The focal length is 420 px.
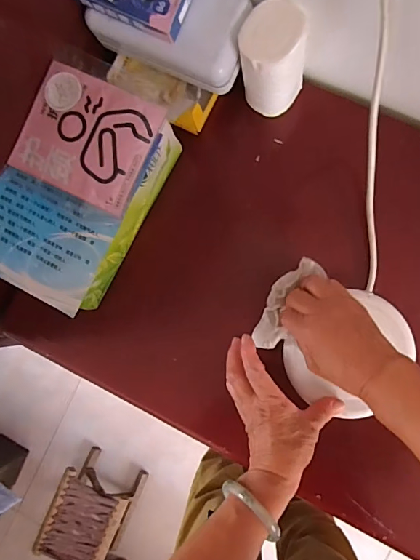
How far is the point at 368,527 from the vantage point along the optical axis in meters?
0.462

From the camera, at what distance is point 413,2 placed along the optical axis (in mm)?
346

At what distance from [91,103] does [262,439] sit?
38.4cm

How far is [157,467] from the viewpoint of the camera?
1244 mm

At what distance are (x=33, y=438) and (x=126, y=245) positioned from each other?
1040 mm

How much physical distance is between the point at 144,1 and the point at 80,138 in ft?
0.466

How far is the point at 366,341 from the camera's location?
39.1cm

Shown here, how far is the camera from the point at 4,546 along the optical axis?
1315 mm

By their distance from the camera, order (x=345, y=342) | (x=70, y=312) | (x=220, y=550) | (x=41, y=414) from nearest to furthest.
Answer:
(x=220, y=550)
(x=345, y=342)
(x=70, y=312)
(x=41, y=414)

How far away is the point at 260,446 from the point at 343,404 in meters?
0.107

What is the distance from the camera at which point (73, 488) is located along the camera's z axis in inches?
42.94

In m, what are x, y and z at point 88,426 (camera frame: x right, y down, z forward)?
(-0.369, 0.446, 1.265)

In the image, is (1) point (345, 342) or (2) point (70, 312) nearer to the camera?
(1) point (345, 342)

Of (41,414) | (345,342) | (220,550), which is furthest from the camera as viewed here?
(41,414)

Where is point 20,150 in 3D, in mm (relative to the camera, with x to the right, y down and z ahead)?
(-197, -135, 448)

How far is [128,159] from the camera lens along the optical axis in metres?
0.424

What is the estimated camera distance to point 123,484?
1.222 metres

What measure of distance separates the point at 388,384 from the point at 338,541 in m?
0.611

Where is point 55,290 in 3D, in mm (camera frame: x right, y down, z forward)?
(-159, 11, 437)

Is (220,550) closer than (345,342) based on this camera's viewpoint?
Yes

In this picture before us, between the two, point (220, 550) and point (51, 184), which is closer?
point (220, 550)

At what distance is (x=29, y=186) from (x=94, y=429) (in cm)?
99.5

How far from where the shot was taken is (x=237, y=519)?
14.21 inches
